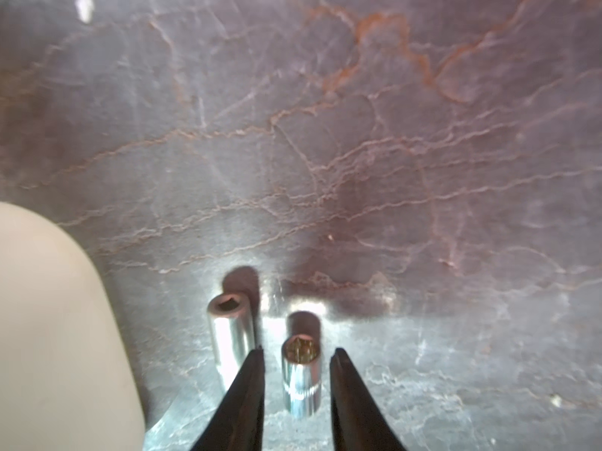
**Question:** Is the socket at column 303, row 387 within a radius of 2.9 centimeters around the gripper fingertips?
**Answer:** Yes

